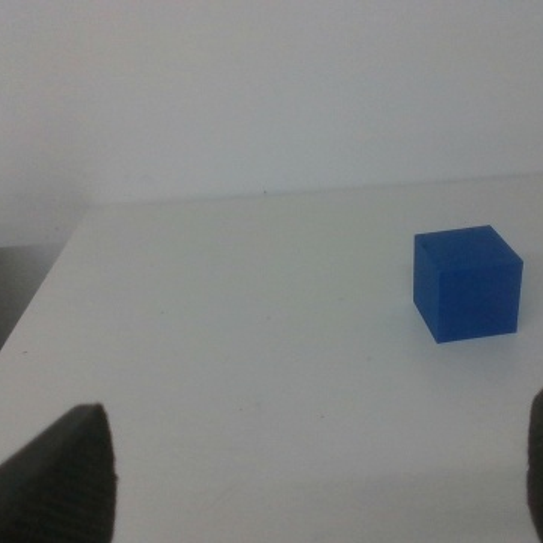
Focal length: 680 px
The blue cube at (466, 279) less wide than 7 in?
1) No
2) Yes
2

